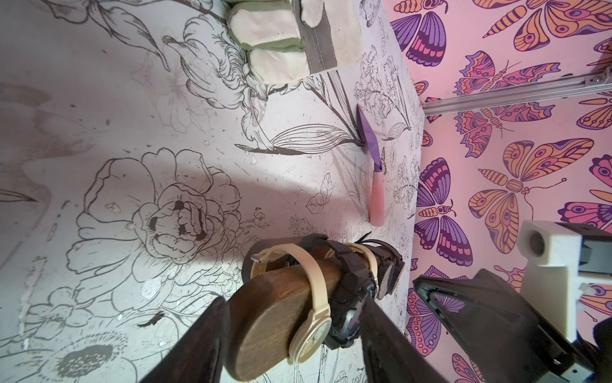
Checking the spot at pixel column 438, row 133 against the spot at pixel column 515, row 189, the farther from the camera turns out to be the spot at pixel column 438, row 133.
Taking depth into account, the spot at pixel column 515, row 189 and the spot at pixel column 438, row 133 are 269 mm apart.
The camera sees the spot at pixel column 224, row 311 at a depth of 83 mm.
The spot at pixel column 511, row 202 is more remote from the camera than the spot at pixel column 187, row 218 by 451 mm.
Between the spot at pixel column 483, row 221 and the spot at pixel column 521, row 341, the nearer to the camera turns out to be the spot at pixel column 521, row 341.
